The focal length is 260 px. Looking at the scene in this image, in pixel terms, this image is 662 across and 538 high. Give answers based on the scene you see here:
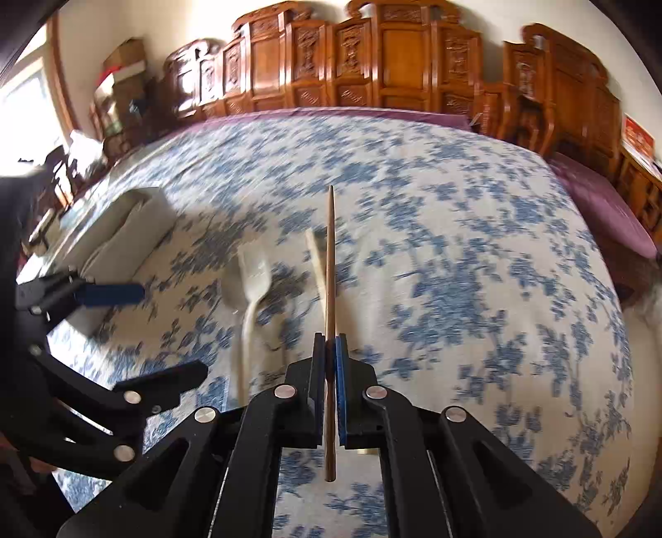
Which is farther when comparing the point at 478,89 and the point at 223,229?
the point at 478,89

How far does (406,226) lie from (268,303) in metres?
0.15

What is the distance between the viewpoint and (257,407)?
0.226 feet

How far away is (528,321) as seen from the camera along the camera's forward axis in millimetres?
156

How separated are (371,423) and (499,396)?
11.8 cm

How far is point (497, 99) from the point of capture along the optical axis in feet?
1.52

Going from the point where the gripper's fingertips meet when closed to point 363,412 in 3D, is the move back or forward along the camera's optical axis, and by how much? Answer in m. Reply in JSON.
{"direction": "back", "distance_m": 0.056}

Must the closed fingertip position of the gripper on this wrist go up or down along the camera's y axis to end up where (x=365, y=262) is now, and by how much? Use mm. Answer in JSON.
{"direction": "up", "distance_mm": 51}

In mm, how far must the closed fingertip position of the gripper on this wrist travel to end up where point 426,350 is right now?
70

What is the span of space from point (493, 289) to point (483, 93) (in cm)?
89.8

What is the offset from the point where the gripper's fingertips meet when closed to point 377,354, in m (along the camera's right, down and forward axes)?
(0.030, 0.013, 0.030)

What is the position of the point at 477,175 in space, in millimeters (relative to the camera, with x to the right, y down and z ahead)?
(212, -149, 299)

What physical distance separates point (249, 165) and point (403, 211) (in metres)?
0.26

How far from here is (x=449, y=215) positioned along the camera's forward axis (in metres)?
0.24

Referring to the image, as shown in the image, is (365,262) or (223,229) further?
(223,229)

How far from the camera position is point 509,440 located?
0.11m

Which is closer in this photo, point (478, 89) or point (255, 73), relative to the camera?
point (478, 89)

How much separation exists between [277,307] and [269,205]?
0.14m

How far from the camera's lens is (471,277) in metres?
0.19

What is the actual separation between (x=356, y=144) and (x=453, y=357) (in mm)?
361

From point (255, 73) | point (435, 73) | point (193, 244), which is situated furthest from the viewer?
point (255, 73)

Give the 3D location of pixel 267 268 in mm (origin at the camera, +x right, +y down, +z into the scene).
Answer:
(-54, -9, 217)

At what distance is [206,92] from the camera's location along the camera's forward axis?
1157 millimetres

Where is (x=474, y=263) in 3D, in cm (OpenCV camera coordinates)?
(12.8, -1.4, 19.9)

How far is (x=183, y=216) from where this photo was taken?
29.7cm

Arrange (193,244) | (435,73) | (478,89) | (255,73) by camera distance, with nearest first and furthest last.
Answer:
(193,244) → (478,89) → (435,73) → (255,73)

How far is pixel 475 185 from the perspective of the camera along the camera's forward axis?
281mm
